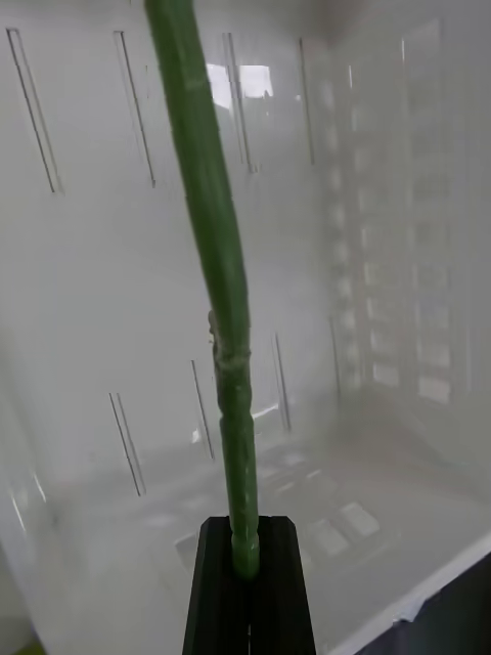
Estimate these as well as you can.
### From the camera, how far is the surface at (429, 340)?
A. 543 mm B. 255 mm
B

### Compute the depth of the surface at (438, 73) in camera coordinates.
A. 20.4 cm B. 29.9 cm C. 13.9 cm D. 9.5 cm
A

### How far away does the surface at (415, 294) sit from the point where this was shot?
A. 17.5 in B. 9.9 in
B

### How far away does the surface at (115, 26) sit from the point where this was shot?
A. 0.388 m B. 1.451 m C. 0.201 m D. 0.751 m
C

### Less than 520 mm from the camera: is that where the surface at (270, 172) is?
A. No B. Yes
B

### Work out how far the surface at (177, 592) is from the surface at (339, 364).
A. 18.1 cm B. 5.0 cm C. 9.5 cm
A

